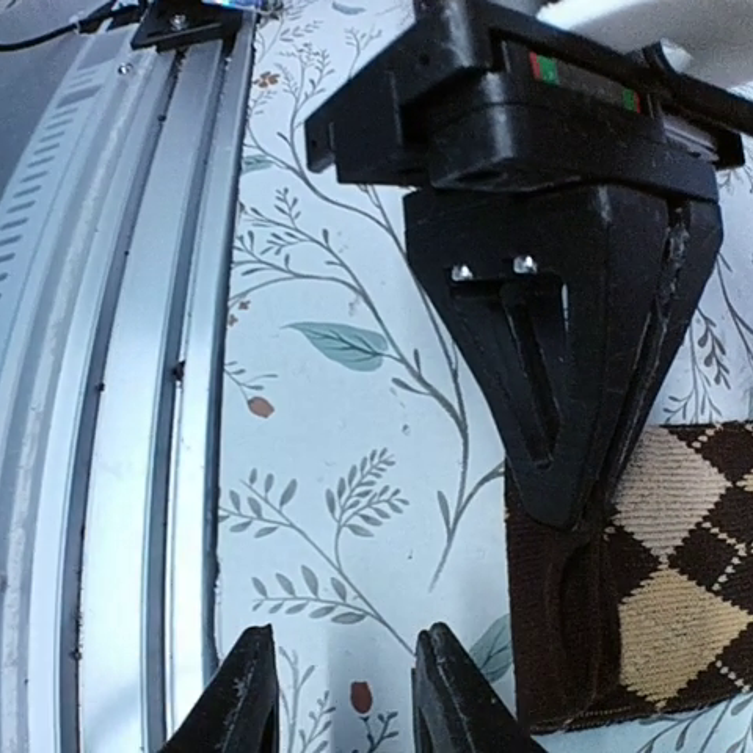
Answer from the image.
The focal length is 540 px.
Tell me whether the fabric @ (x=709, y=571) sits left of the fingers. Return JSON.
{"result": false}
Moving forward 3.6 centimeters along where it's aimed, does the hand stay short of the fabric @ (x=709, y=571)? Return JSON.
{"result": false}
